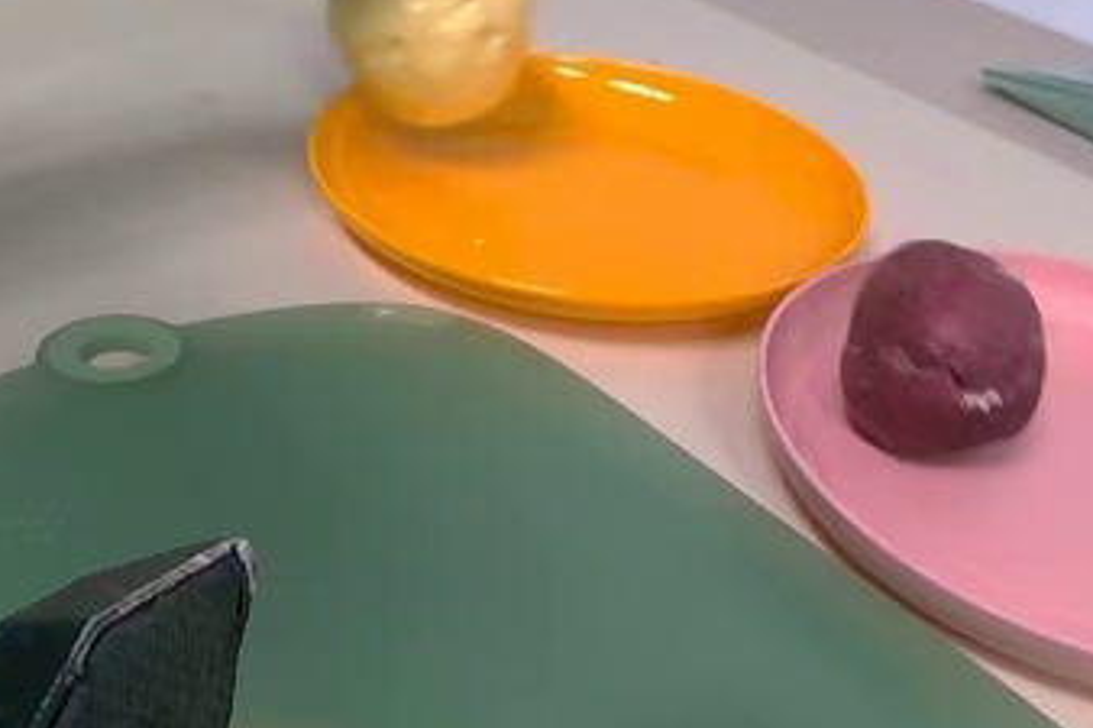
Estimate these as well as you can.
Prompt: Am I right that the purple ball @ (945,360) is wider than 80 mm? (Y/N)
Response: N

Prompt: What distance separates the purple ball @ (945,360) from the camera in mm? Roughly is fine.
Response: approx. 323 mm

